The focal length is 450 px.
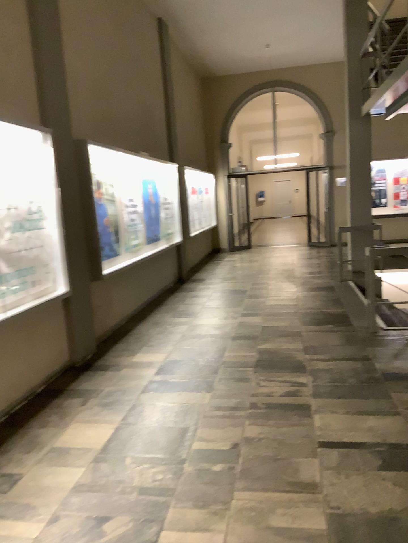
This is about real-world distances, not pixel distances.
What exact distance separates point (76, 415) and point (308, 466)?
175cm

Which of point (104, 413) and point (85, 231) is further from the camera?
point (85, 231)

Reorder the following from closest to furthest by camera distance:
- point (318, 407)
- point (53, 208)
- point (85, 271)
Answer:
point (318, 407) < point (53, 208) < point (85, 271)

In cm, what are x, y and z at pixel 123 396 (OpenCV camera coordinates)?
(-64, 105, 365)

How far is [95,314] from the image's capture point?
4.70 m

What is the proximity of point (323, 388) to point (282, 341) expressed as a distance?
3.81 ft

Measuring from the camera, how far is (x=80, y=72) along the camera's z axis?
457cm

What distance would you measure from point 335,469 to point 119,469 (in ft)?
4.03

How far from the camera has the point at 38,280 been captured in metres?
3.89

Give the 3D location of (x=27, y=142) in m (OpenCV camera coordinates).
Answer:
(-1.43, -1.01, 3.71)

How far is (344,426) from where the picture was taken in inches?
115

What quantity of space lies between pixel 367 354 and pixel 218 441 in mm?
1881

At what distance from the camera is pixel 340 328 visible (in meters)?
4.84

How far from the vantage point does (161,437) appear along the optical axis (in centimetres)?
297

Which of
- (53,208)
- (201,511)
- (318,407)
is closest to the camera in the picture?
(201,511)

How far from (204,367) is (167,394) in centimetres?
61

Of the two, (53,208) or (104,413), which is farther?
(53,208)

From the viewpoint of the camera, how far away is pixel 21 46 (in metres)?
3.91

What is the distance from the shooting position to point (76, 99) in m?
4.52

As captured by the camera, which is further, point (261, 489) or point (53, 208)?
point (53, 208)

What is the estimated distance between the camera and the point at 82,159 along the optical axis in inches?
178

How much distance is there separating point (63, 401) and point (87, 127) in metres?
2.70

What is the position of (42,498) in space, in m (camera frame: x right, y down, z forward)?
(-0.86, 1.24, 2.42)
